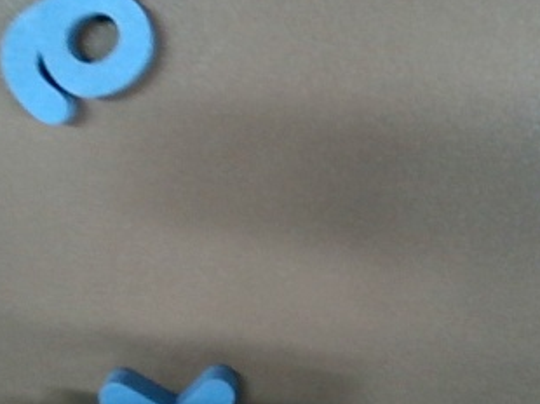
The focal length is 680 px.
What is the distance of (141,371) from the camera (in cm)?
16.5

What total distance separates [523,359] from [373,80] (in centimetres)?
7.8

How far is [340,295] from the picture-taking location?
16.2 cm

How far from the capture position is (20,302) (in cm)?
16.1

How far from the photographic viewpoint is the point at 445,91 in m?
0.153

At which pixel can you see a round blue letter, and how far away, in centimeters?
[77, 42], 14.8 centimeters

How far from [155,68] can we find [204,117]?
0.015 metres

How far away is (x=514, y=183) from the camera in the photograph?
0.518ft

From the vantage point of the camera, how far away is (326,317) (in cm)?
16.3

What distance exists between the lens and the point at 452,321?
16.4 centimetres

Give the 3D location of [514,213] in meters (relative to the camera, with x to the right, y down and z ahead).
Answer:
(0.058, 0.003, 0.159)

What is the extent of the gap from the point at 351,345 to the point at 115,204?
2.60 inches

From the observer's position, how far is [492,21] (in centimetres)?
15.0

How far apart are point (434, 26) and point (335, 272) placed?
6.0cm

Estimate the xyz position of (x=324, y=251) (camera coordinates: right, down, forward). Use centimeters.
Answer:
(1.3, 1.2, 16.0)
